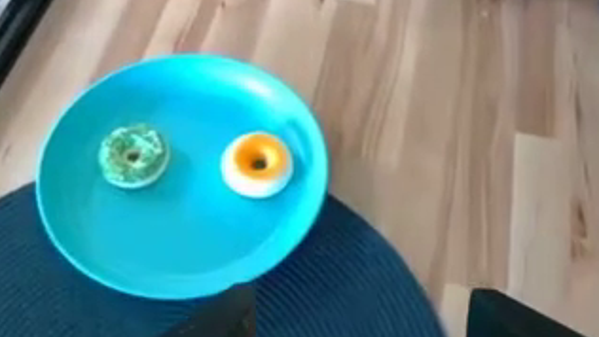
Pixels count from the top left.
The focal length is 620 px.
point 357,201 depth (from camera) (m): 0.46
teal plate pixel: 97,235
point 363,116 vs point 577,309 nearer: point 577,309
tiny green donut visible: Yes
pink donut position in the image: Can't see any pink donut
